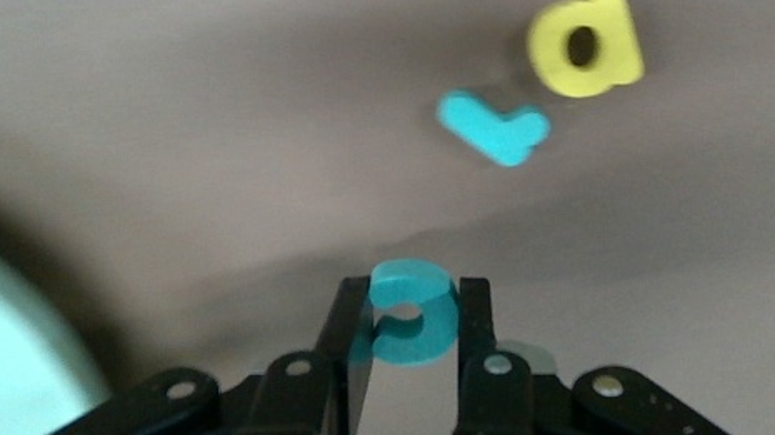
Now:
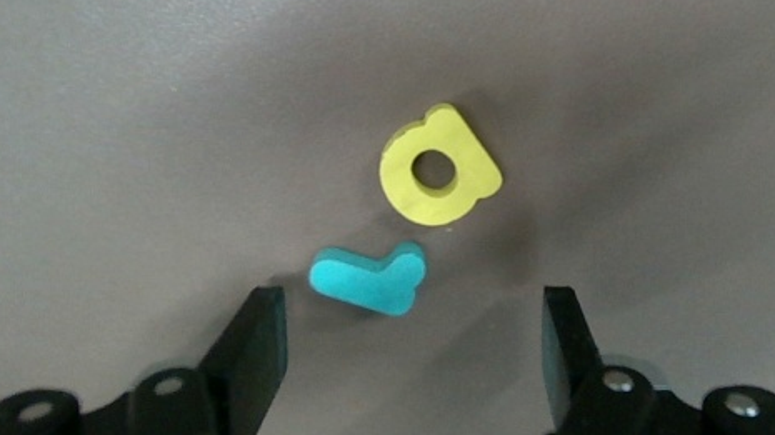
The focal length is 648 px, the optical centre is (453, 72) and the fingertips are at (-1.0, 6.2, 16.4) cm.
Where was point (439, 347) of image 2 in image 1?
[537, 204]
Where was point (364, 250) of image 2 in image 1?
[494, 101]
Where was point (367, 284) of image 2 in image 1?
[489, 130]
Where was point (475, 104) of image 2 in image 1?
out of view
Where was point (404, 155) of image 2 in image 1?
[558, 25]
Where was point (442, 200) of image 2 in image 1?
[581, 75]
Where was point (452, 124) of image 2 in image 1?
[613, 9]
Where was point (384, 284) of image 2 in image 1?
[504, 134]
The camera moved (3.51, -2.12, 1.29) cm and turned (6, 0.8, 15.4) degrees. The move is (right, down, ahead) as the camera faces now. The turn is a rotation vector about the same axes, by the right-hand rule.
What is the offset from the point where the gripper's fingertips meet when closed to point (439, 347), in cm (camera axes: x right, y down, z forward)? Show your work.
In image 1: (537, 204)
Lens distortion: small
Without the rotation = (537, 204) rotated by (-6, -0.8, -15.4) degrees = (572, 248)
Shift in x = 572 - 439 = 133 px
Pixels from centre = 572 - 453 = 119 px
Depth = (focal length * move right - pixels from centre * move ahead) / shift = (648 * 3.51 - 119 * 1.29) / 133 = (2274.48 - 153.51) / 133 = 2120.97 / 133 = 15.9 cm
Right of the camera = (x - centre x) * depth / focal length = (439 - 453) * 15.9 / 648 = -0.3 cm
Down from the camera = (y - centre y) * depth / focal length = (347 - 72) * 15.9 / 648 = 6.7 cm
Offset = (right, down, depth) - fingertips = (-0.3, 6.7, 15.9) - (-1.0, 6.2, 16.4) = (0.7, 0.5, -0.5) cm
Between the fingers? yes
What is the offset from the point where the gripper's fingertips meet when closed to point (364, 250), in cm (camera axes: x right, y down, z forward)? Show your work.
In image 1: (494, 101)
Lens distortion: small
Without the rotation = (494, 101) rotated by (-6, -0.8, -15.4) degrees = (501, 158)
Shift in x = 501 - 364 = 137 px
Pixels from centre = 501 - 453 = 48 px
Depth = (focal length * move right - pixels from centre * move ahead) / shift = (648 * 3.51 - 48 * 1.29) / 137 = (2274.48 - 61.92) / 137 = 2212.56 / 137 = 16.2 cm
Right of the camera = (x - centre x) * depth / focal length = (364 - 453) * 16.2 / 648 = -2.2 cm
Down from the camera = (y - centre y) * depth / focal length = (250 - 72) * 16.2 / 648 = 4.5 cm
Offset = (right, down, depth) - fingertips = (-2.2, 4.5, 16.2) - (-1.0, 6.2, 16.4) = (-1.2, -1.7, -0.2) cm
Between the fingers? no
